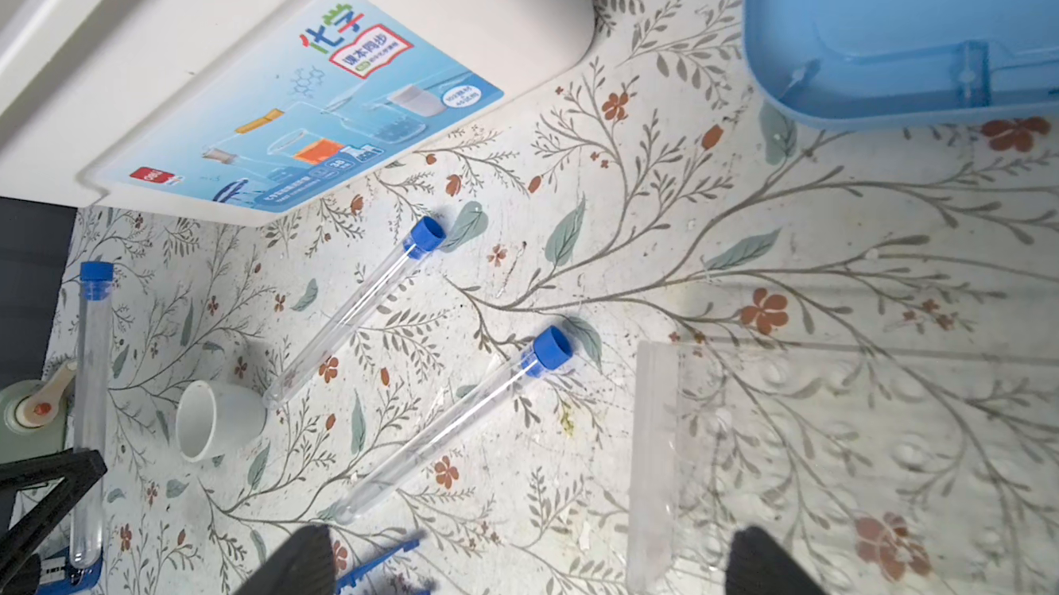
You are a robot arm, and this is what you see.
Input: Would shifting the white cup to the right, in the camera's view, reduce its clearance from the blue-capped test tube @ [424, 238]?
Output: yes
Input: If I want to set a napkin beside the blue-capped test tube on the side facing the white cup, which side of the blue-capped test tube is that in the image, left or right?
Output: left
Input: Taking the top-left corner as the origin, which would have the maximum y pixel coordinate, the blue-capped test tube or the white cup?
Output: the white cup
